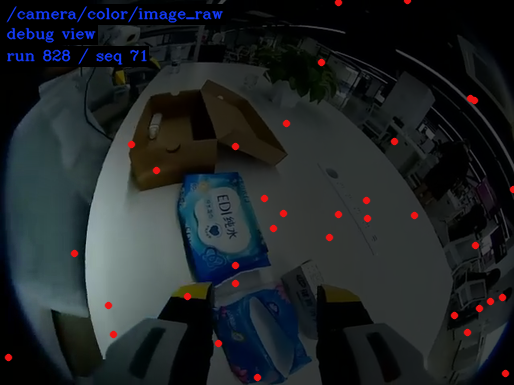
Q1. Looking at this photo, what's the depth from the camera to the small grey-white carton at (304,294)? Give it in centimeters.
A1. 20.0cm

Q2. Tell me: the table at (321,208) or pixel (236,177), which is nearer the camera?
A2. pixel (236,177)

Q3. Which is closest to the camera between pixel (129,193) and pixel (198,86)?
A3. pixel (129,193)

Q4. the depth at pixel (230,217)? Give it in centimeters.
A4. 24.9cm

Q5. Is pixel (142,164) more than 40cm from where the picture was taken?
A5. no

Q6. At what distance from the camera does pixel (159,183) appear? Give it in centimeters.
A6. 27.3cm

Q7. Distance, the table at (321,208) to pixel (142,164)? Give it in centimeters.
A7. 36.5cm

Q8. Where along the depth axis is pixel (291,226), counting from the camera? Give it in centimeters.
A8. 31.3cm

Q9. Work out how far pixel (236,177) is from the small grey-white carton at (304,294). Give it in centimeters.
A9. 21.8cm

